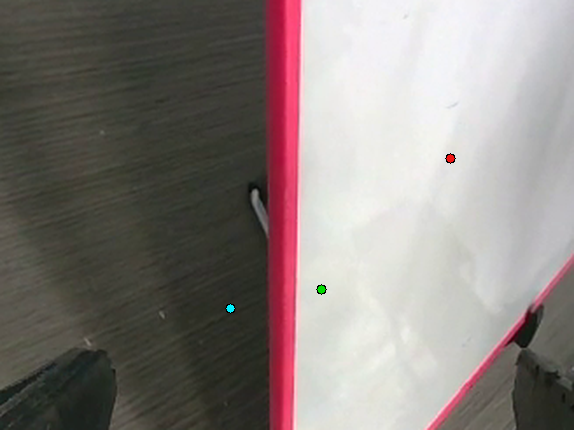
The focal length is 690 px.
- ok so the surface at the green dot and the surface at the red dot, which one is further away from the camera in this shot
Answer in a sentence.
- The surface at the red dot is the more distant one.
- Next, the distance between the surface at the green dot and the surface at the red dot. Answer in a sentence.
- That's roughly 3.0 in.
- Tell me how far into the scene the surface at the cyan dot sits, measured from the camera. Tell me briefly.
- Approximately 12.2 in.
